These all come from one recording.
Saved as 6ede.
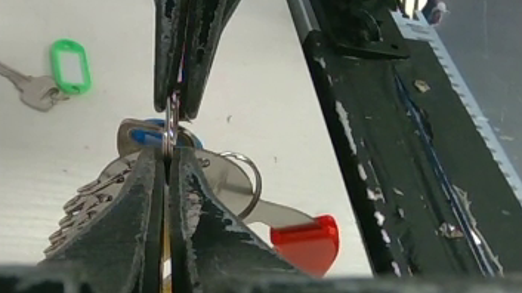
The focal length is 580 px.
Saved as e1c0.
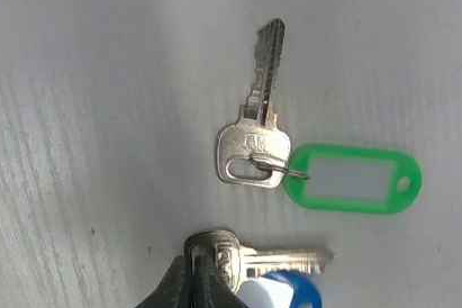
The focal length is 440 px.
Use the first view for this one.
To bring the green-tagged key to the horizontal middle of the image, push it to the right.
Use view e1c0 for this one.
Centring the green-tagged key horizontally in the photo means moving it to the left.
